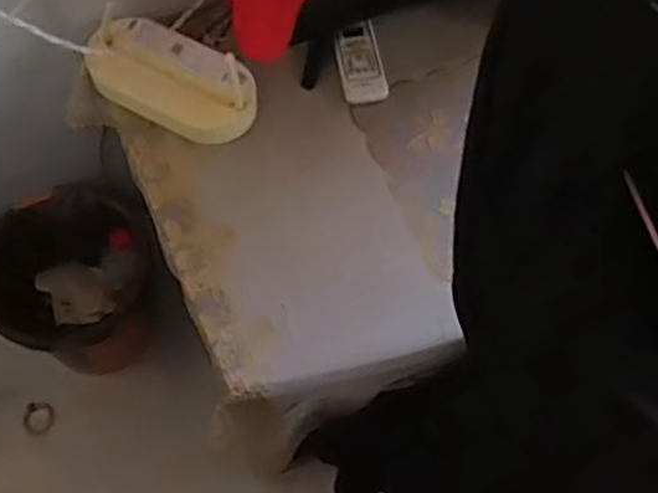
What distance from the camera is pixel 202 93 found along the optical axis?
916mm

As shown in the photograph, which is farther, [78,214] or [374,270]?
[78,214]

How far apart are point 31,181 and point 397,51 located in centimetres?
70.2

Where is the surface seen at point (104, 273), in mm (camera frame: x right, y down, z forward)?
(-395, 48, 1344)

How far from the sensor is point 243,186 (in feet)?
3.02

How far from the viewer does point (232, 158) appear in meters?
0.94

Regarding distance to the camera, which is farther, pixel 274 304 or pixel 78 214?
pixel 78 214

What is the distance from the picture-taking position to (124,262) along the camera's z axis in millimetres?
1326

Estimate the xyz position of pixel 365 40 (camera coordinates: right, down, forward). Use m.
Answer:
(0.048, -0.272, 1.010)

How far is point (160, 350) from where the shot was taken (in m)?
1.32

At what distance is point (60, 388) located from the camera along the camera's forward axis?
1.68 m

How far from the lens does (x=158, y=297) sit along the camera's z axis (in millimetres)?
1309

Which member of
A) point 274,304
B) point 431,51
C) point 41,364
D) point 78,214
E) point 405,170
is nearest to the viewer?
point 274,304

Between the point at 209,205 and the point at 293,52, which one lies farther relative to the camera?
the point at 293,52

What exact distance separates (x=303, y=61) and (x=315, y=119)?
0.08m

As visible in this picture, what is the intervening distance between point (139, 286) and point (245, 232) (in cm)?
49.3

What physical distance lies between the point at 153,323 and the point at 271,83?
527 millimetres

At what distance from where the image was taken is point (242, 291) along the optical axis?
2.819ft

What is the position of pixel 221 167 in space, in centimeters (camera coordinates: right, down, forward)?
(-13.1, -9.7, 93.1)

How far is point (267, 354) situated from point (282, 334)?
0.03 meters

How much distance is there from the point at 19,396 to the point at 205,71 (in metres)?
1.00

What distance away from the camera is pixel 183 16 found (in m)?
1.01

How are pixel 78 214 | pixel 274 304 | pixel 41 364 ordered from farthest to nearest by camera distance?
pixel 41 364
pixel 78 214
pixel 274 304
